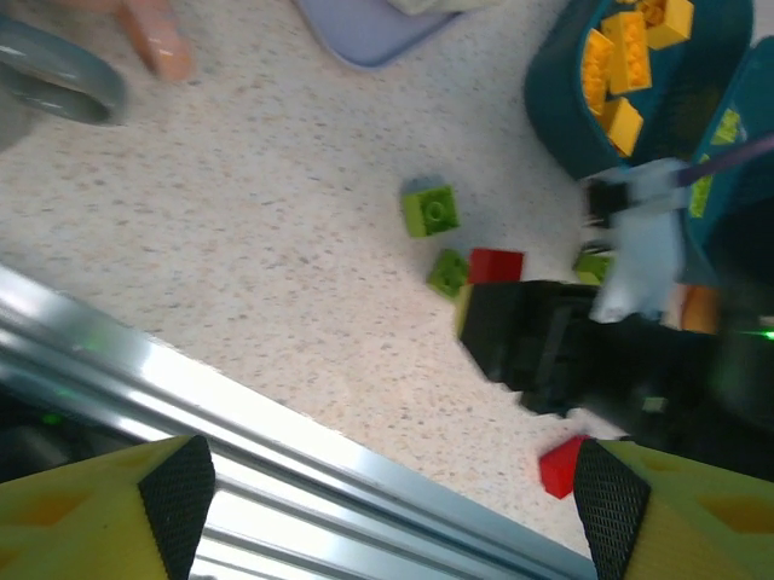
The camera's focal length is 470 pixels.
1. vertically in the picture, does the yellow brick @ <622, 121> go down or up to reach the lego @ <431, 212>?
Down
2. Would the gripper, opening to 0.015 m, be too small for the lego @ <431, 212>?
Yep
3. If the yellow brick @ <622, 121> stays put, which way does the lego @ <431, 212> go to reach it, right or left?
Right
